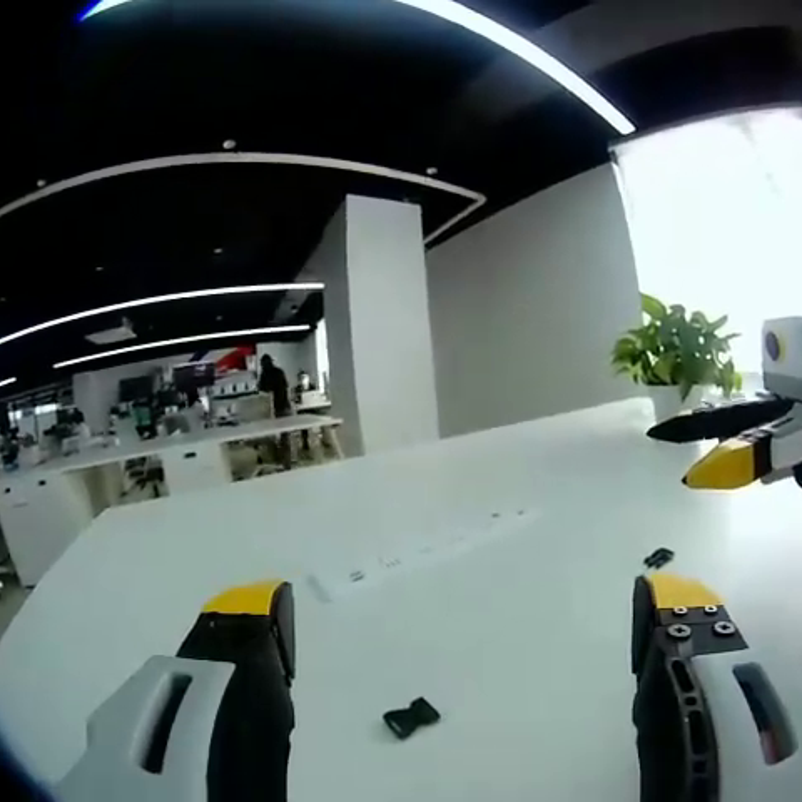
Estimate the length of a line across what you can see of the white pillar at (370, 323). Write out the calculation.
Physical span ~ 85.0 cm
Edges: (328, 327), (428, 318)
Span in the image = sqrt((428 - 328)**2 + (327 - 318)**2) = 100 px
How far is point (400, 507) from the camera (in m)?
0.491
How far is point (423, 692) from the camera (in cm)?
16.1
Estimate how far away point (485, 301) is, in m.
3.110
